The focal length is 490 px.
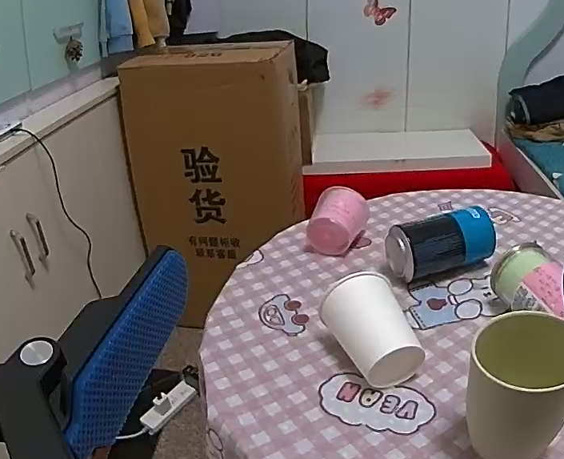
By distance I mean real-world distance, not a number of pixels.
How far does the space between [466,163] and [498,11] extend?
644 mm

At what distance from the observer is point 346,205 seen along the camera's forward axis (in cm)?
59.8

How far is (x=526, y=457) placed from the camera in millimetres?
296

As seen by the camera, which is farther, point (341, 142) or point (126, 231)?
point (341, 142)

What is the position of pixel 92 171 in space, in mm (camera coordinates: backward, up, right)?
(-1151, 119, -472)

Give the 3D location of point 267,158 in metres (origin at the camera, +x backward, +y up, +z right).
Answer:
(-1.255, 0.181, -0.037)

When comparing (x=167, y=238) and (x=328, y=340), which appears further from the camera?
(x=167, y=238)

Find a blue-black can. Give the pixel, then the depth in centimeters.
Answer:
(439,242), 50.6 centimeters

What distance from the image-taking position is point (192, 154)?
1.28 meters

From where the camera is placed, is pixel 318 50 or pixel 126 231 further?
pixel 318 50

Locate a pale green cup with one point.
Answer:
[522,385]

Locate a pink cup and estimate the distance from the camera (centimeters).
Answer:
(338, 220), 58.3 centimeters

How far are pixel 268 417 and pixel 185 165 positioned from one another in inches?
39.04

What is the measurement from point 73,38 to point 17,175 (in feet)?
1.60

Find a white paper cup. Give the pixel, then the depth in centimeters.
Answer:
(370, 337), 39.7 centimeters

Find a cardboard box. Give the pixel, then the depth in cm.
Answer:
(214, 172), 129.6 cm

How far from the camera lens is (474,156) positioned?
160.7 cm

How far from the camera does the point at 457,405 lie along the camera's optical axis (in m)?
0.38

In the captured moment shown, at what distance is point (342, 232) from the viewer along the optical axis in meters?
0.58

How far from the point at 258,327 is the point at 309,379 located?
91 mm

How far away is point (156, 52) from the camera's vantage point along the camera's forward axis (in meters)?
1.41

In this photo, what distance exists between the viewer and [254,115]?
1.20 metres
